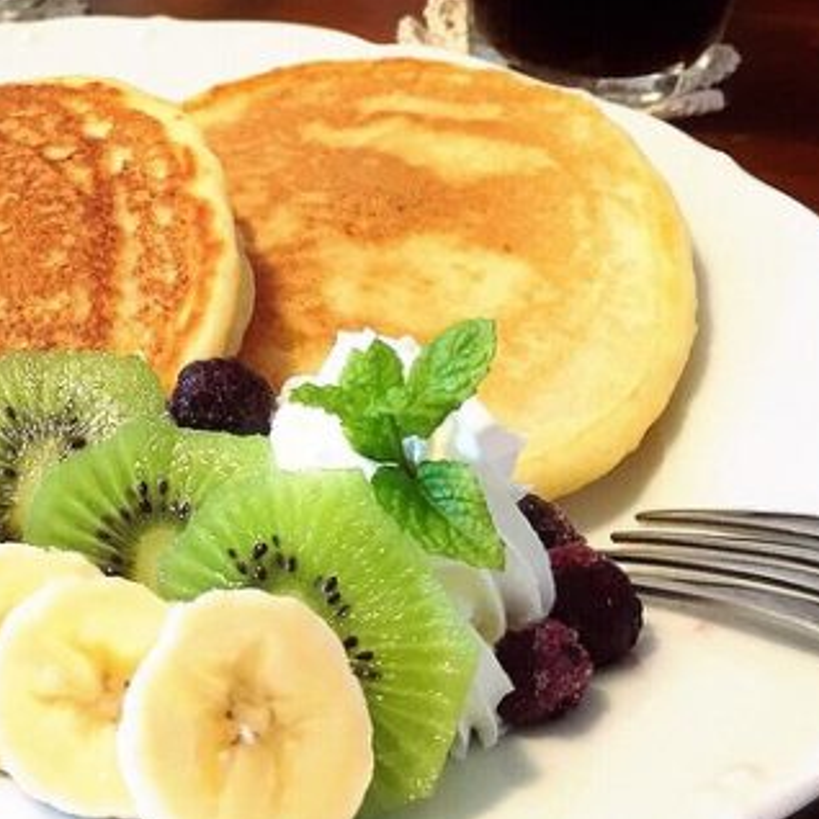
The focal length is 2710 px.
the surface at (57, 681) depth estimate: 370 millimetres.
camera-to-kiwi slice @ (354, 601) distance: 378 millimetres.
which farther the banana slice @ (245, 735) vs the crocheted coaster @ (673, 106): The crocheted coaster.
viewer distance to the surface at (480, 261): 470 millimetres.
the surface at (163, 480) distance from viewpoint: 401 millimetres.
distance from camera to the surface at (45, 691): 370 millimetres.
